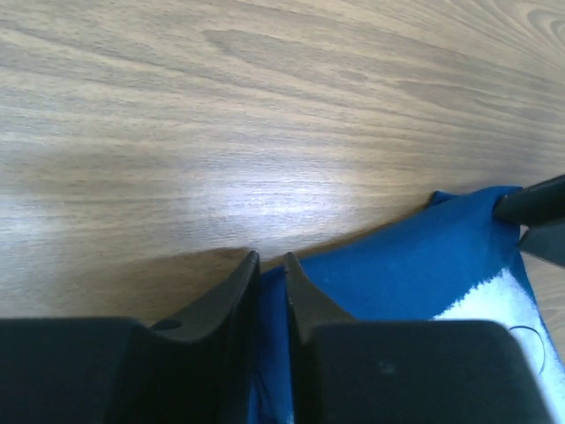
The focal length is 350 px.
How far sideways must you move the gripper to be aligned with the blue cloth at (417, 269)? Right 7.4 cm
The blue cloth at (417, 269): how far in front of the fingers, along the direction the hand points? 1.1 cm
